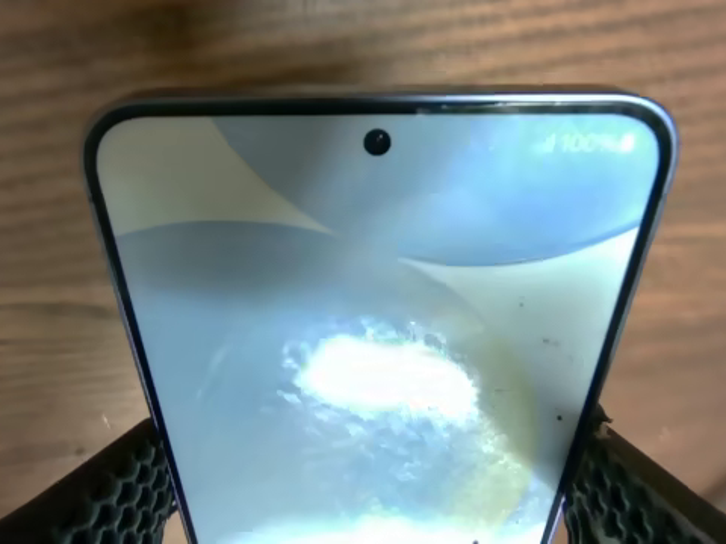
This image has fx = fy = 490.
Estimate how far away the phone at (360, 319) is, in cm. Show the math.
True size ≈ 7.3 cm
Endpoints: (125, 323), (624, 315)
Apparent size = √((624 - 125)² + (323 - 315)²) = 499 px
Distance from the camera = focal length · true size / apparent size = 490 · 7.3 / 499 = 7.2 cm
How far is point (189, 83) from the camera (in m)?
0.133
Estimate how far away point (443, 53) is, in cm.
14.3
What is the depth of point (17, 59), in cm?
12.1
